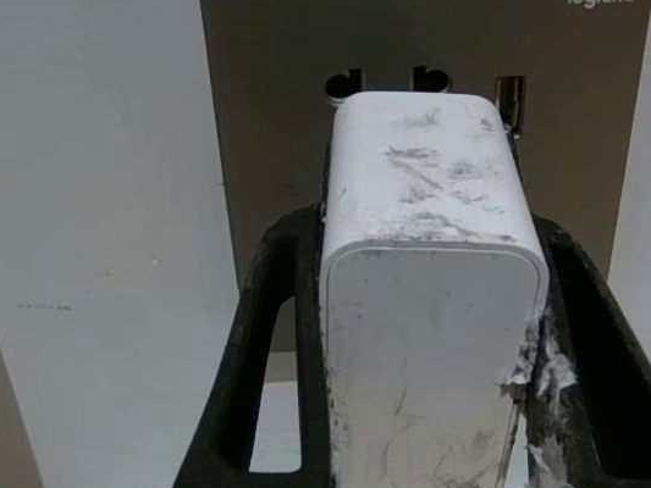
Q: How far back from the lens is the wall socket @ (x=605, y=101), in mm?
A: 172 millimetres
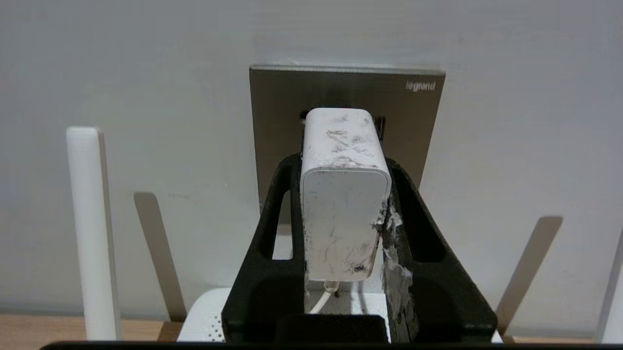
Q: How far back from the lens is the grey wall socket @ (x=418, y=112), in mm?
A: 156 millimetres
